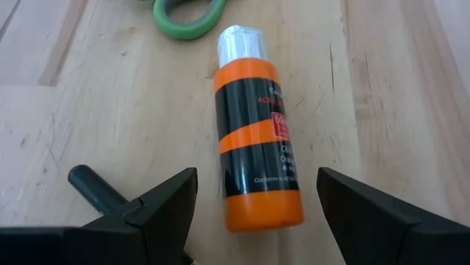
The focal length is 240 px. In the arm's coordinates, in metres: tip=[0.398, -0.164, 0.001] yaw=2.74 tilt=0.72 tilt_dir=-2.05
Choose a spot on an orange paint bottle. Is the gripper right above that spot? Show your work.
Orange paint bottle: pixel (256, 147)
Where the gripper would land: (259, 176)
Offset right in the picture ~ -0.004 m
Offset up in the picture ~ 0.008 m
Picture right, in the arm's axes = (cos(yaw), sin(yaw)) = (cos(2.74), sin(2.74)) = (-0.920, 0.391)
Picture up, in the arm's axes = (-sin(yaw), cos(yaw)) = (-0.391, -0.920)
Move = offset right * picture right + offset up * picture up = -0.004 * (-0.920, 0.391) + 0.008 * (-0.391, -0.920) = (0.001, -0.009) m
Target = tip + move = (0.398, -0.164) + (0.001, -0.009) = (0.399, -0.173) m
Distance to move = sqrt(0.001**2 + (-0.009)**2) = 0.009 m
Lined up (within 0.02 m)? 0.009 < 0.02, so yes
